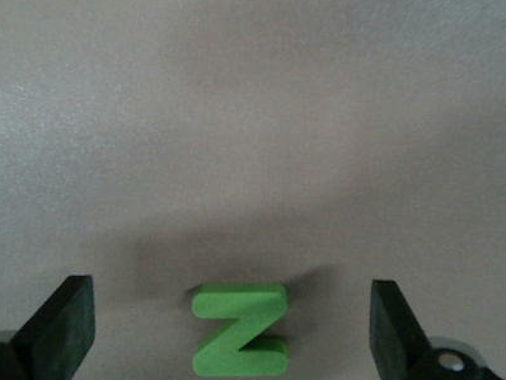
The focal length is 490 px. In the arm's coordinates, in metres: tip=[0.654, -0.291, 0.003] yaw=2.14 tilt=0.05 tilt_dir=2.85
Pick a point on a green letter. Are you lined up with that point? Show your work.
Green letter: at (235, 351)
Spot straight below the gripper: (232, 303)
Error right in the picture ≈ 0.001 m
Error up in the picture ≈ -0.017 m
Picture right, in the arm's axes = (cos(yaw), sin(yaw)) = (cos(2.14), sin(2.14)) = (-0.539, 0.842)
Picture up, in the arm's axes = (-sin(yaw), cos(yaw)) = (-0.842, -0.539)
Move = error right · picture right + error up · picture up = 0.001 · (-0.539, 0.842) + (-0.017) · (-0.842, -0.539) = (0.014, 0.010) m
New position = tip + move = (0.654, -0.291) + (0.014, 0.010) = (0.668, -0.281) m
Distance to move = √(0.014² + 0.010²) = 0.017 m
Lined up (within 0.02 m)? 0.017 < 0.02, so yes
